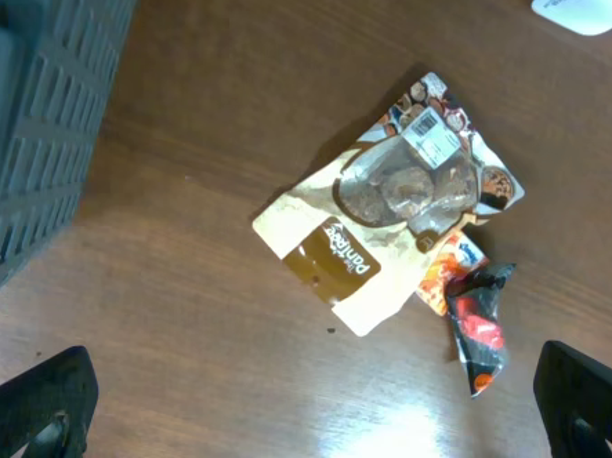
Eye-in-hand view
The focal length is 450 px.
From the end effector fingertips to the snack packet at (473,290) it is thirty-eight centimetres.
